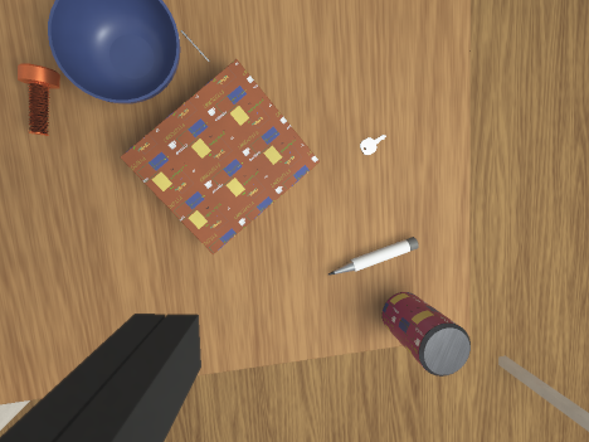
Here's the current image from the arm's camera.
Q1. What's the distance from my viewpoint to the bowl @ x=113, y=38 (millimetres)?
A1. 417 millimetres

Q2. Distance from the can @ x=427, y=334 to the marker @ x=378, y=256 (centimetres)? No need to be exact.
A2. 13 centimetres

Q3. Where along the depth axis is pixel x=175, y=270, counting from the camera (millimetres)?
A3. 463 millimetres

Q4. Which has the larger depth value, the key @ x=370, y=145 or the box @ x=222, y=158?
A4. The key

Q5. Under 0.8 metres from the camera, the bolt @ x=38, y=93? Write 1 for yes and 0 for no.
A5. 1

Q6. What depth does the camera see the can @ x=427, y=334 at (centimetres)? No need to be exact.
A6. 39 centimetres

